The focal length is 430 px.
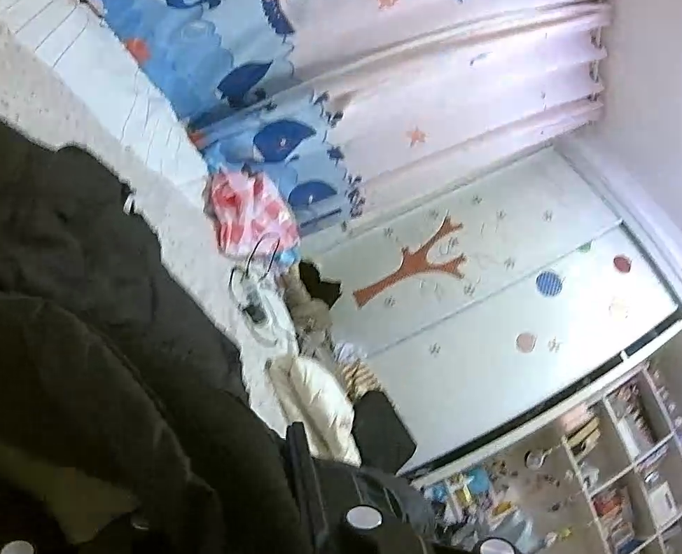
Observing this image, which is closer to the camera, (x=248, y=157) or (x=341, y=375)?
(x=248, y=157)

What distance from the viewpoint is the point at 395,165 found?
1.892m

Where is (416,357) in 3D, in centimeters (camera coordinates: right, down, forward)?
(35.3, 36.0, 194.6)

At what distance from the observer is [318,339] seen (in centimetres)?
146.1

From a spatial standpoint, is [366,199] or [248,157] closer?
[248,157]

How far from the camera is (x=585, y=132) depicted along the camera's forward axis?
2.186 metres

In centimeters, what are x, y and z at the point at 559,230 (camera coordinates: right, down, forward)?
(114.8, -26.5, 203.5)

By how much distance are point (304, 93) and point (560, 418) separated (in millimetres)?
1655

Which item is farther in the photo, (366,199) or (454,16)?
(366,199)

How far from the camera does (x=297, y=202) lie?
183.3 cm

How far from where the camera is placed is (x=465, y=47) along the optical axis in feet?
4.862

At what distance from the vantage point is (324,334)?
4.905 ft

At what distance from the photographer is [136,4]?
0.931m

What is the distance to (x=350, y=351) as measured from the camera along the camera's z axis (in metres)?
1.972

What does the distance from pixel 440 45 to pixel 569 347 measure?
136.1 cm

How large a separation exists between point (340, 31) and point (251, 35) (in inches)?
12.45

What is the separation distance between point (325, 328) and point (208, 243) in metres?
0.557

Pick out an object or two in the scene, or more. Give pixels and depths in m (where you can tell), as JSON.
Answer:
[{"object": "whale-print curtain", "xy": [395, 3], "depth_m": 1.296}, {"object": "white garment", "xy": [317, 393], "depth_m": 1.044}, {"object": "large black padded jacket", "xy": [59, 297]}, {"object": "pink bag", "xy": [247, 211], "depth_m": 1.288}]
